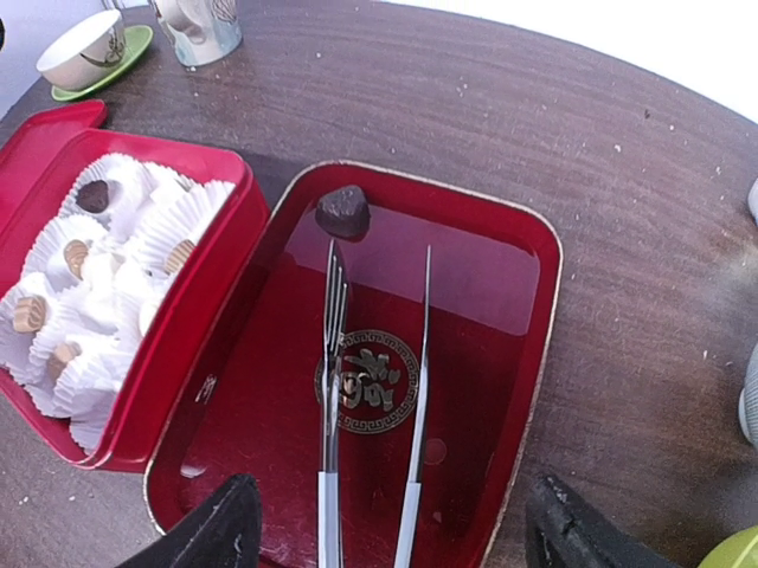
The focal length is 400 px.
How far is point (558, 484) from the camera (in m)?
0.08
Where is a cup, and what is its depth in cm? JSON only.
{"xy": [204, 32], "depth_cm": 31.6}
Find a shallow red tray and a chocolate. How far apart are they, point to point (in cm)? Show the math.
Shallow red tray: at (245, 417), depth ≈ 19.6 cm
Chocolate: at (344, 215), depth ≈ 23.3 cm
Gap across the image ≈ 12.1 cm
Depth gap = 23.3 − 19.6 = 3.7 cm
Total distance = √(gap across the image² + depth gap²) = √(12.1² + 3.7²) = 12.7 cm
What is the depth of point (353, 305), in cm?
22.3
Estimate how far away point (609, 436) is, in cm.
18.4
